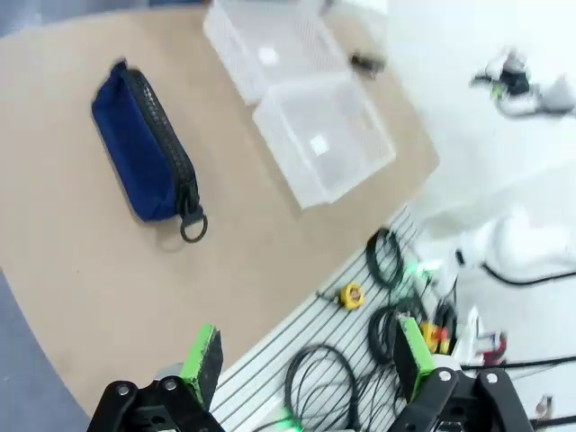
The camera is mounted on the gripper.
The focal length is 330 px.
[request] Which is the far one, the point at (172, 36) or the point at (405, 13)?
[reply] That would be the point at (405, 13).
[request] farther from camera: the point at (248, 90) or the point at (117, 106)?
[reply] The point at (248, 90).
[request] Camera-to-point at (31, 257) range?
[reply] Maybe 0.297 m.
